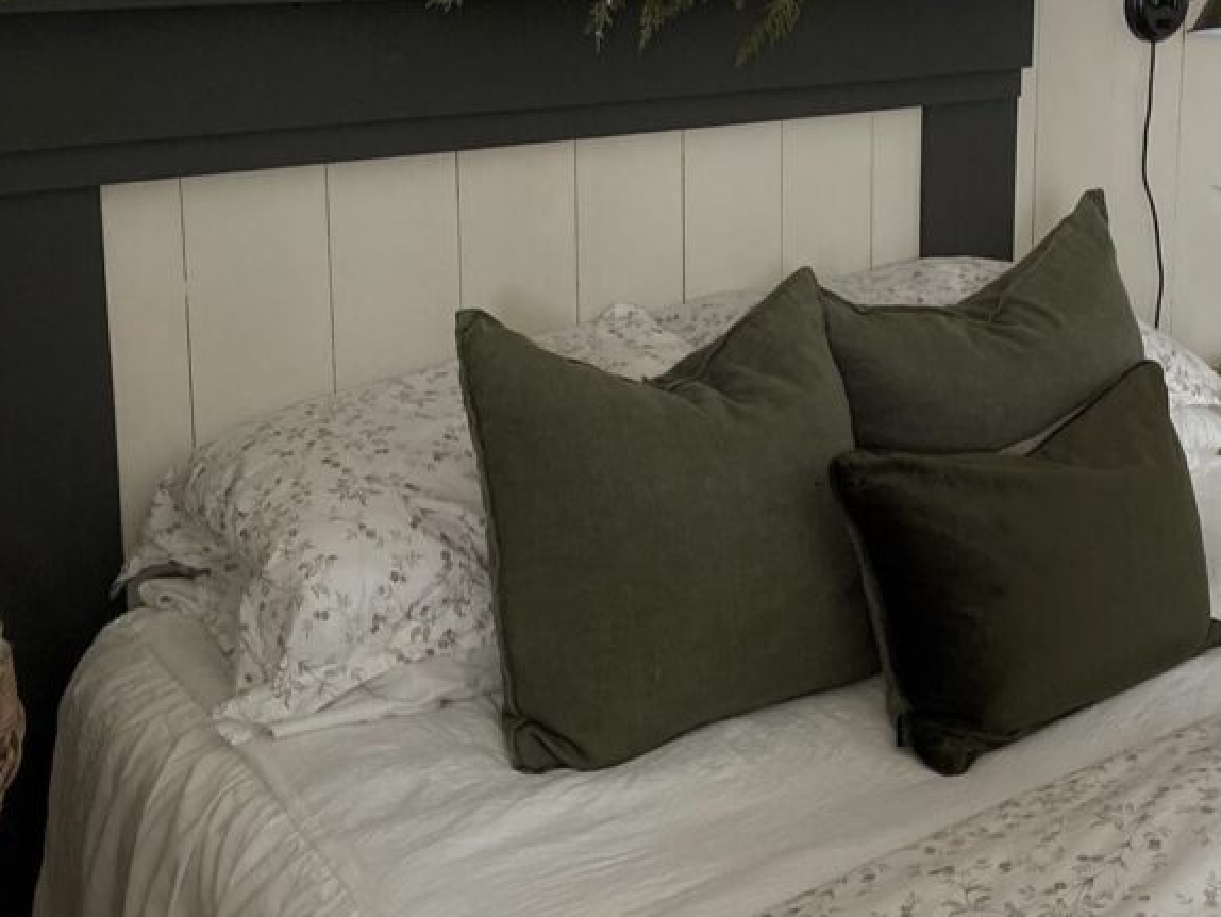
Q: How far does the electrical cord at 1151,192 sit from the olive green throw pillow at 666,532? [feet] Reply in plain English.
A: ~4.8 feet
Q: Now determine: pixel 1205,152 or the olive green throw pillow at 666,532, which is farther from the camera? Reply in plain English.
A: Pixel 1205,152 sits farther back.
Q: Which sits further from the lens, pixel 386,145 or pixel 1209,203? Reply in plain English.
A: It's pixel 1209,203.
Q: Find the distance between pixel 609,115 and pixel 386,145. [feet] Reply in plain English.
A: Approximately 1.0 feet.
